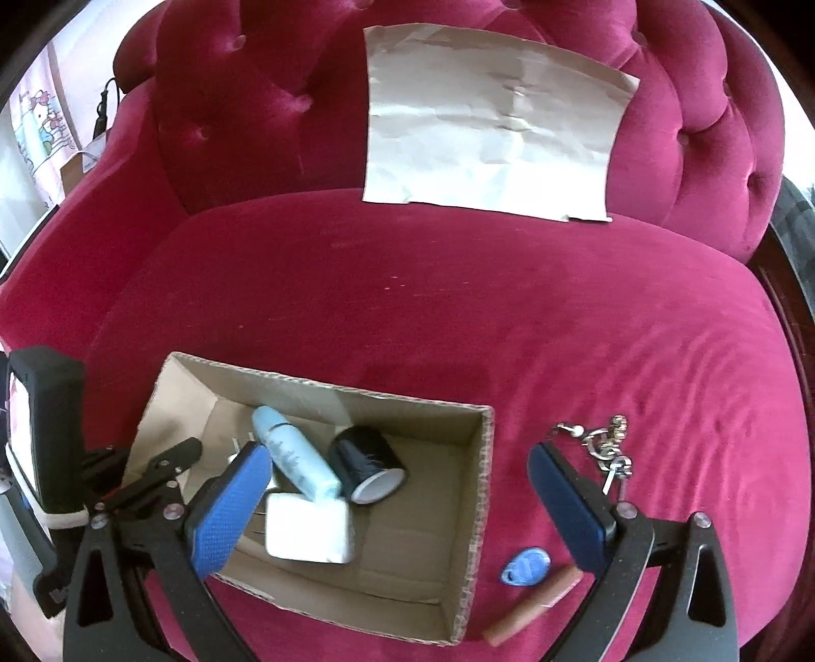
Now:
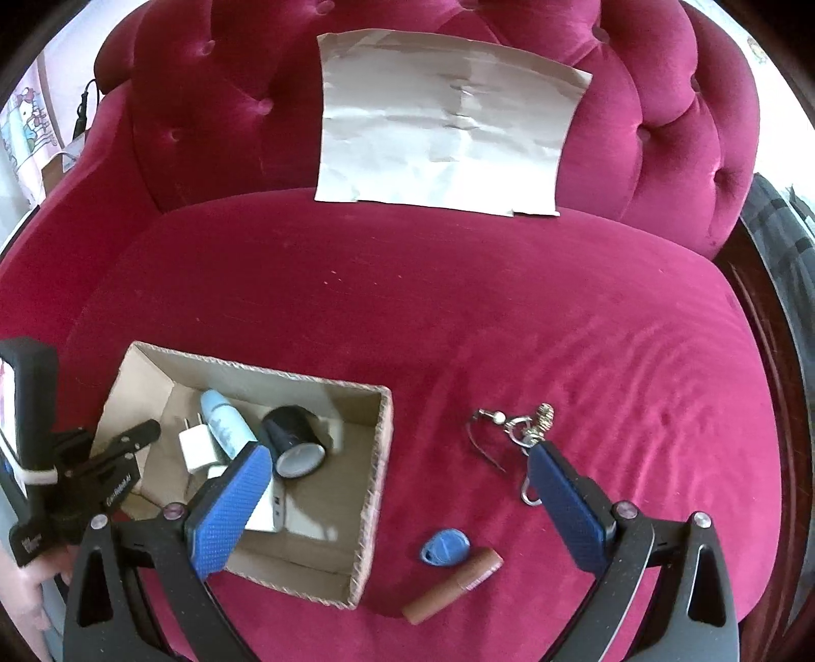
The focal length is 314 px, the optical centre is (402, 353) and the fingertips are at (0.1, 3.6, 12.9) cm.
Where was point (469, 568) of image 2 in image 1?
[550, 586]
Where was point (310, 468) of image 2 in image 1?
[388, 493]
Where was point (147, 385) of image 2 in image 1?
[187, 399]
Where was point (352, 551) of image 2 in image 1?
[453, 584]
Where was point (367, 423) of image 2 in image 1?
[456, 443]
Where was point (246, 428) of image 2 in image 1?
[312, 450]
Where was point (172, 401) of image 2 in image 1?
[215, 417]
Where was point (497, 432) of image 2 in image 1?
[575, 445]
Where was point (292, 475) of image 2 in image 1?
[367, 501]
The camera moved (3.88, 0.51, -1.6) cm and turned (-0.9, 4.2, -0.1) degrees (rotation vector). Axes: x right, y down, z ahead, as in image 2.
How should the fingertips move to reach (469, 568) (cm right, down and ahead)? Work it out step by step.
Same point in image 1: (550, 586)
Lens distortion: too large to triangulate
Depth by eye ~ 16.3 cm
Right of the camera ~ 4.3 cm
Down from the camera ~ 13.8 cm
From the fingertips = (right, down, depth) - fingertips = (4.3, 13.8, 16.3) - (0.1, 3.6, 12.9) = (4.2, 10.2, 3.4) cm
Is that point where the fingertips would close? no
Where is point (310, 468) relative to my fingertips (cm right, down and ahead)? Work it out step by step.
Same point in image 1: (388, 493)
Lens distortion: too large to triangulate
Depth by eye ~ 19.5 cm
Right of the camera ~ -6.1 cm
Down from the camera ~ 7.8 cm
From the fingertips = (right, down, depth) - fingertips = (-6.1, 7.8, 19.5) - (0.1, 3.6, 12.9) = (-6.2, 4.2, 6.6) cm
Is that point where the fingertips would close? no
